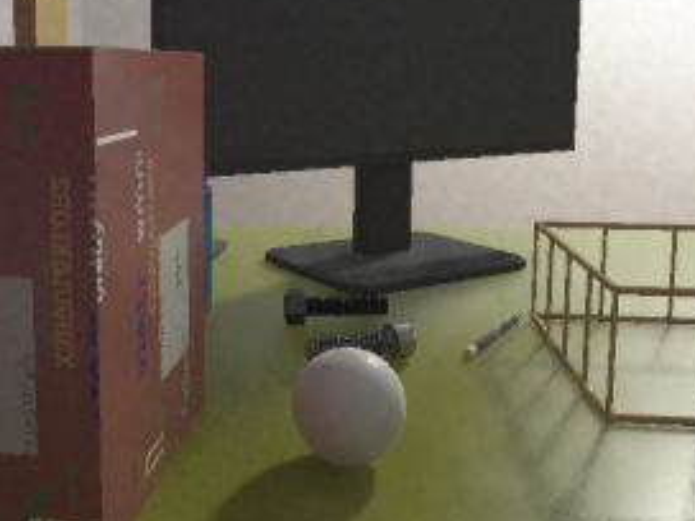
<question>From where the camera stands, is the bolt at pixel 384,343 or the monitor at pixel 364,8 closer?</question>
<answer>the bolt</answer>
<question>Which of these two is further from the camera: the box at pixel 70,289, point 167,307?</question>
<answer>point 167,307</answer>
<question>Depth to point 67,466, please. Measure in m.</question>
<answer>0.320 m</answer>
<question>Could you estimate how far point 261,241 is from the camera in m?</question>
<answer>0.939 m</answer>
